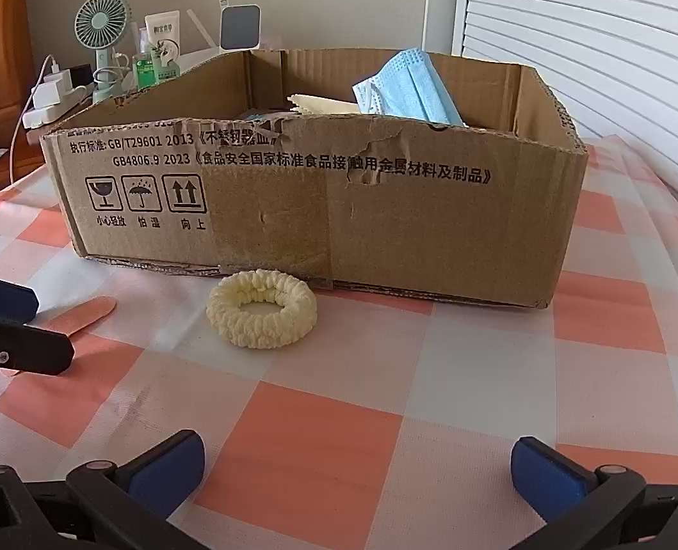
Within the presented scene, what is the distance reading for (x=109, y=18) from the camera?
0.674 meters

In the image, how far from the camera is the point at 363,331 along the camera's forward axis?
0.200m

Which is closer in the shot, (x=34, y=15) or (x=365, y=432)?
(x=365, y=432)

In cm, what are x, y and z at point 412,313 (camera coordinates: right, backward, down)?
(3.2, -20.8, 1.7)

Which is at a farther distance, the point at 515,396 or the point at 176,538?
the point at 515,396

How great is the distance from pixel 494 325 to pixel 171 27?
0.682 metres

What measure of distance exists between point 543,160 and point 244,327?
0.432 feet

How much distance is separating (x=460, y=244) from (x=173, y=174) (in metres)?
0.127

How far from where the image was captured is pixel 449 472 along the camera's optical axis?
14.3cm

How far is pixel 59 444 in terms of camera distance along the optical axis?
14.9cm

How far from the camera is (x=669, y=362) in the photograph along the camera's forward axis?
0.174 meters

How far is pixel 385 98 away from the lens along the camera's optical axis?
0.260 metres

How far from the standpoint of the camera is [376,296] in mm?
219

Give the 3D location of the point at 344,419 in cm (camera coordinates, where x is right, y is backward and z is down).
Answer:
(0.2, -16.3, 5.1)

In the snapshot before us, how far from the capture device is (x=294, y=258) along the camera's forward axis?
21.3 cm

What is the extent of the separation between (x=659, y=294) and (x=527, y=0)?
59.9 centimetres

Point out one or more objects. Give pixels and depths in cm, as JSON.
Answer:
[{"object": "strip", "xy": [87, 314], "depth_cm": 21.0}, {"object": "cream scrunchie", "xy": [264, 309], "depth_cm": 20.6}, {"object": "cardboard box", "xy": [375, 223], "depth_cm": 19.3}]

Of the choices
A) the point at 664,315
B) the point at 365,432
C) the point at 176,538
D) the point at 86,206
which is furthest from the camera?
the point at 86,206
